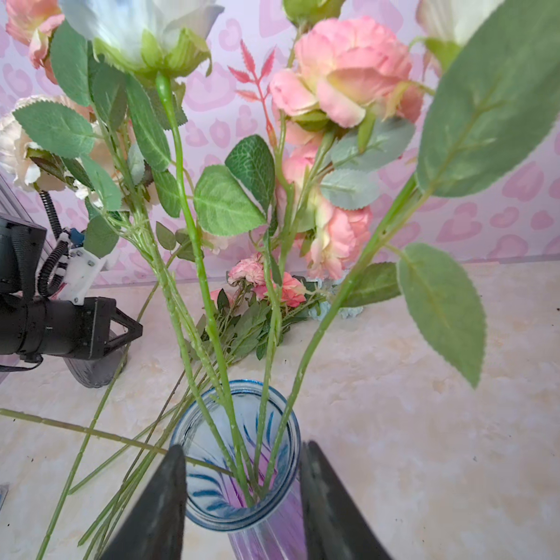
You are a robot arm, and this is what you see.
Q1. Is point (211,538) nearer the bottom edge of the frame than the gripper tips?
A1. yes

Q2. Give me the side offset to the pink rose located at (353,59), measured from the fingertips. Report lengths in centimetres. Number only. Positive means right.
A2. 4.9

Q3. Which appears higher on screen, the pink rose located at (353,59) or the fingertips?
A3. the pink rose located at (353,59)

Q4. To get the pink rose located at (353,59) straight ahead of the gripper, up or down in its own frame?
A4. up

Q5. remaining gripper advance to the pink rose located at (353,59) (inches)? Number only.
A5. 3.7

